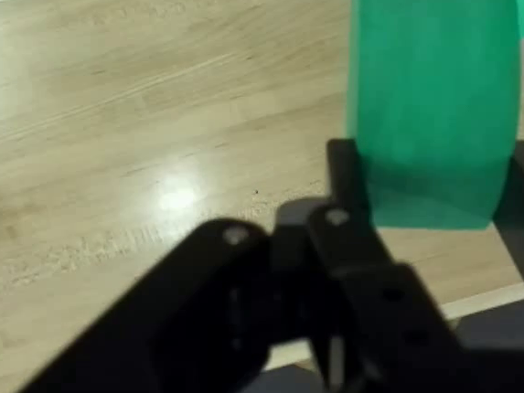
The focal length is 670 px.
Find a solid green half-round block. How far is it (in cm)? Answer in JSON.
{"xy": [433, 88], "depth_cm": 15.4}
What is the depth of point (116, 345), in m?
0.090
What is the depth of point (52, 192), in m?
0.522
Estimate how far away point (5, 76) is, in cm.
47.9
